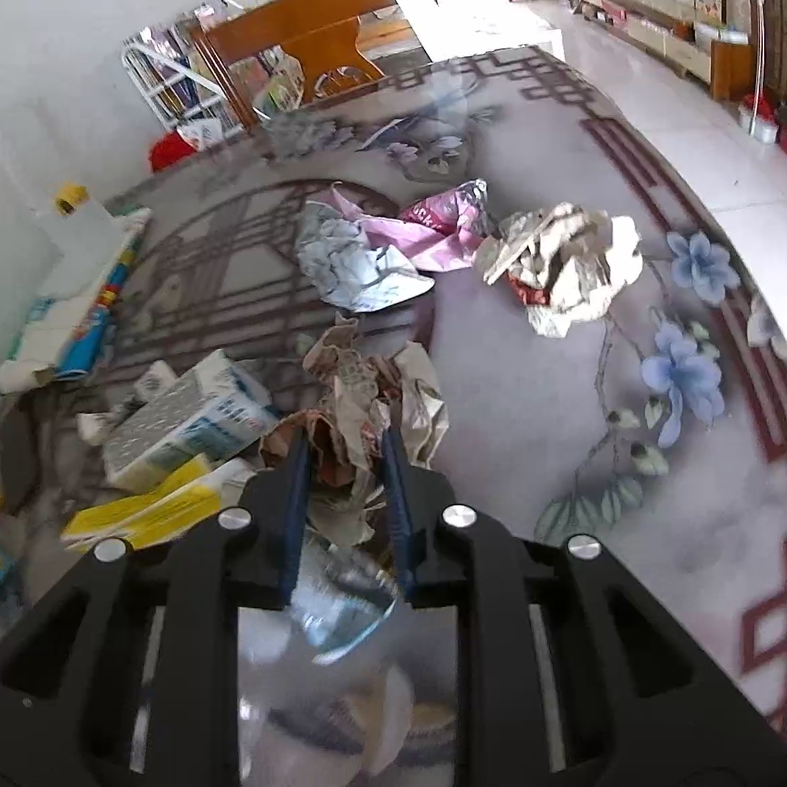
Coming at the cream crumpled paper ball at (568, 267) from the same side as the pink foil-lined wrapper at (444, 226): is that the left or right in the camera image? Answer in JSON.
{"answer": "left"}
For an observer way out past the pink foil-lined wrapper at (444, 226) and the cream crumpled paper ball at (568, 267), facing the camera, which would be the background object, the cream crumpled paper ball at (568, 267) or the pink foil-lined wrapper at (444, 226)? Answer in JSON.
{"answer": "the cream crumpled paper ball"}
Would it be wrong to deny that the cream crumpled paper ball at (568, 267) is to the left of the pink foil-lined wrapper at (444, 226), from the camera's perspective? Answer in JSON.
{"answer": "no"}
